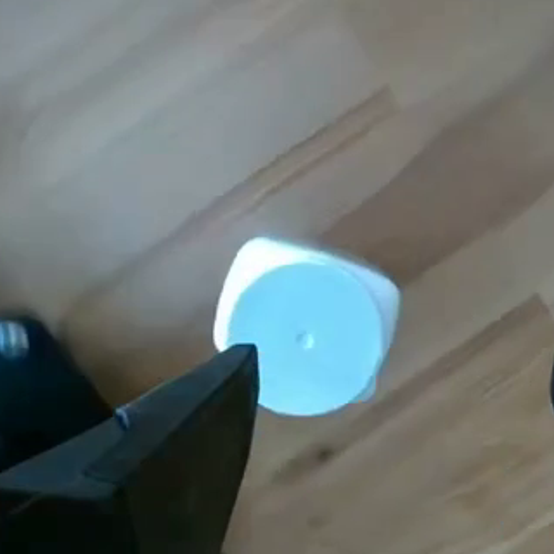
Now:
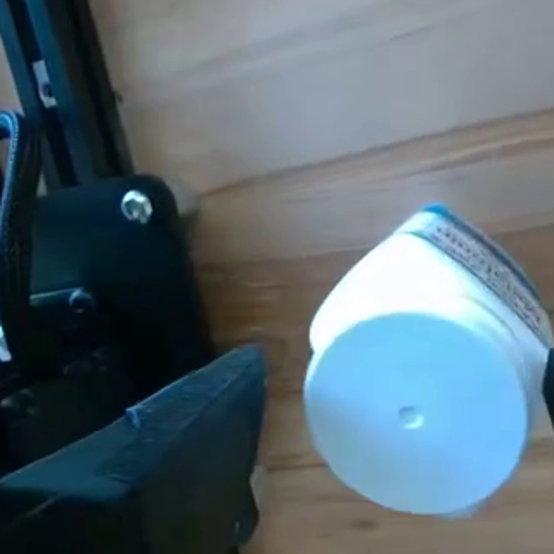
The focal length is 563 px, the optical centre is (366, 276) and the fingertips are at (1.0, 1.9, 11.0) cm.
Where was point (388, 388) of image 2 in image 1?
[286, 323]
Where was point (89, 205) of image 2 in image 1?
out of view
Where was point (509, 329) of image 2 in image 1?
[356, 270]
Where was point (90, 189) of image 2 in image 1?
out of view
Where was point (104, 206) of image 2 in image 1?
out of view
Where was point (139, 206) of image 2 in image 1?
[14, 337]
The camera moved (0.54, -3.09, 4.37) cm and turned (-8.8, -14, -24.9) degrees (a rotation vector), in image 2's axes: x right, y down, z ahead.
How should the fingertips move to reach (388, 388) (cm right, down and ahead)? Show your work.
Match in image 1: (286, 323)
Lens distortion: small
With the camera's turn undone = (286, 323) rotated by (8.8, 14, 24.9) degrees = (427, 230)
Shift in y = 230 - 388 = -158 px
Pixels from centre = 230 - 276 = -46 px
Depth = (focal length · move down - pixels from centre · move ahead) / shift = (563 · (-3.09) - (-46) · 4.37) / (-158) = (-1739.67 - (-201.02)) / (-158) = -1538.65 / (-158) = 9.7 cm
Right of the camera = (x - centre x) · depth / focal length = (388 - 366) · 9.7 / 563 = 0.4 cm
Down from the camera = (y - centre y) · depth / focal length = (388 - 276) · 9.7 / 563 = 1.9 cm
Offset = (right, down, depth) - fingertips = (0.4, 1.9, 9.7) - (1.0, 1.9, 11.0) = (-0.6, 0.0, -1.3) cm
Between the fingers? yes
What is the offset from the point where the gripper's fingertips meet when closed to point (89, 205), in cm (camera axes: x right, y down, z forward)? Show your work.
Match in image 1: out of view, so can't triangulate
Estimated depth ≈ 17.6 cm
Right of the camera = (x - centre x) · depth / focal length = (89 - 366) · 17.6 / 563 = -8.7 cm
Down from the camera = (y - centre y) · depth / focal length = (205 - 276) · 17.6 / 563 = -2.2 cm
Offset = (right, down, depth) - fingertips = (-8.7, -2.2, 17.6) - (1.0, 1.9, 11.0) = (-9.7, -4.1, 6.6) cm
Between the fingers? no
